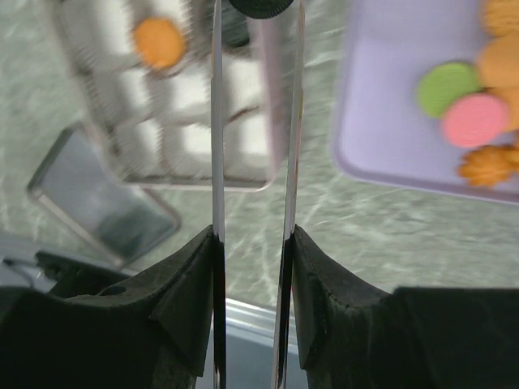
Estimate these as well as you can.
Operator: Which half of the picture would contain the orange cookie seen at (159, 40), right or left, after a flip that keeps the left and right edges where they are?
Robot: Left
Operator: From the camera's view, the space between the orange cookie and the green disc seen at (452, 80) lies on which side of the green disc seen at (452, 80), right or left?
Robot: Left
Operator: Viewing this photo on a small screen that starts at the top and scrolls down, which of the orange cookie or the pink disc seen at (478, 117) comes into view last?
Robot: The pink disc
